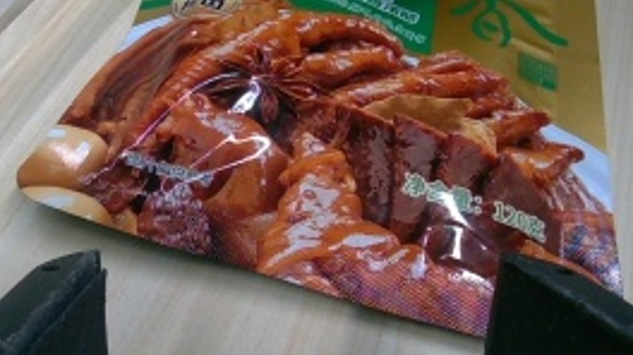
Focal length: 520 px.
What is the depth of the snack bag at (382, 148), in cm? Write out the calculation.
True span ≈ 17.0 cm
Edges: (37, 148), (595, 148)
Apparent span = 595 - 37 = 558 px
Depth = focal length × true span / apparent span = 520 × 17.0 / 558 = 15.8 cm
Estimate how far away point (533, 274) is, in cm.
8.3
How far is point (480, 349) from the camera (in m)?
0.135
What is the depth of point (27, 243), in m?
0.140
